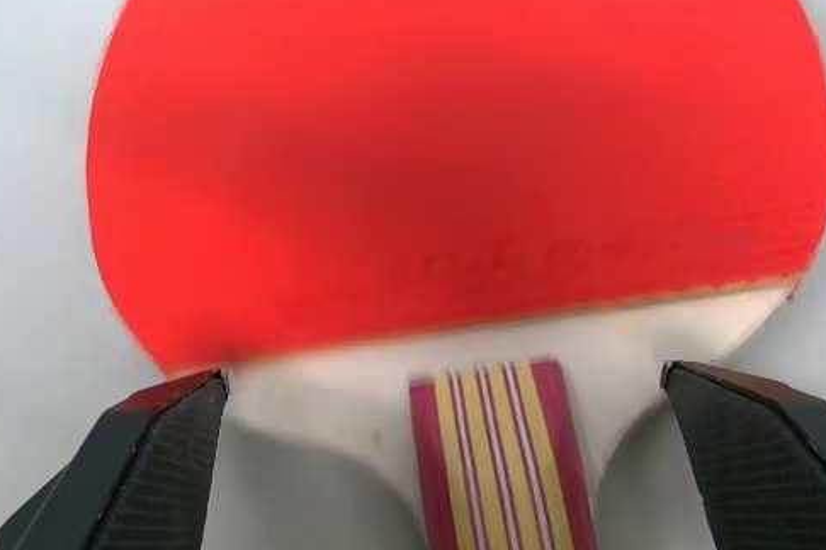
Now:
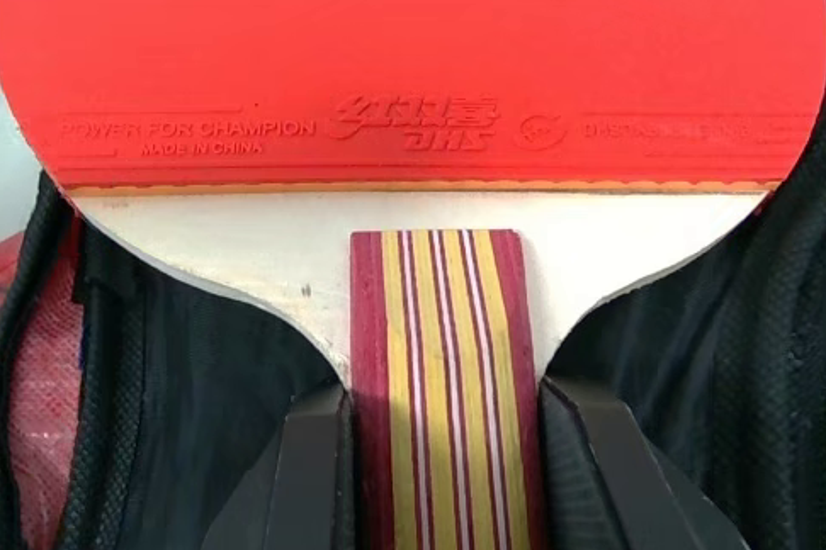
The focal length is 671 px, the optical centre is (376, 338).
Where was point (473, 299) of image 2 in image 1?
moved
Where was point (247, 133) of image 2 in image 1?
moved
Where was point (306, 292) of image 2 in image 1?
moved
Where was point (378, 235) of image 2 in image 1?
moved
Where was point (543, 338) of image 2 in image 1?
moved
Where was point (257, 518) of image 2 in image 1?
on the gripper
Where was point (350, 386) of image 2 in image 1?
on the gripper
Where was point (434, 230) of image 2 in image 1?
moved
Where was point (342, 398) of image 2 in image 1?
on the gripper
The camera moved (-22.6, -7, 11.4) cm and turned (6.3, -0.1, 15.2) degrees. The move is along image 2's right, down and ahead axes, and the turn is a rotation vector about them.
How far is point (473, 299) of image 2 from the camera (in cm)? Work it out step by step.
Same point in image 1: it moved, so can't triangulate
Depth ≈ 9.1 cm
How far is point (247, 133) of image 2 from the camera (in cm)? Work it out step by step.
Same point in image 1: it moved, so can't triangulate
Depth ≈ 10.6 cm
